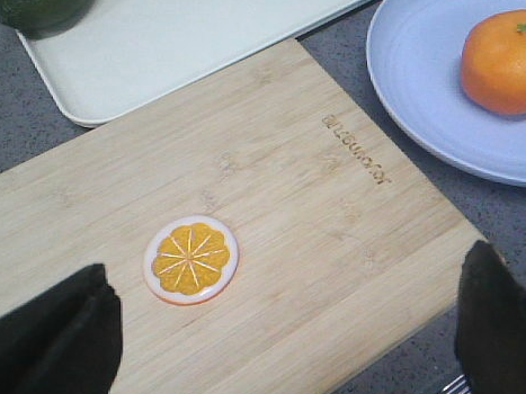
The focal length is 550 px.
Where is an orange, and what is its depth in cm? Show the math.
Pixel: (517, 59)
Edge pixels: (516, 10), (516, 114)
Size in pixels = 114 - 10 = 104 px
Actual size: about 7.0 cm
Distance from the camera = focal length * actual size / size in pixels = 550 * 7.0 / 104 = 37.0 cm
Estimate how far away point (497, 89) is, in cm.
38.2
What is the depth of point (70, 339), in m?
0.087
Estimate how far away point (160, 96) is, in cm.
40.7
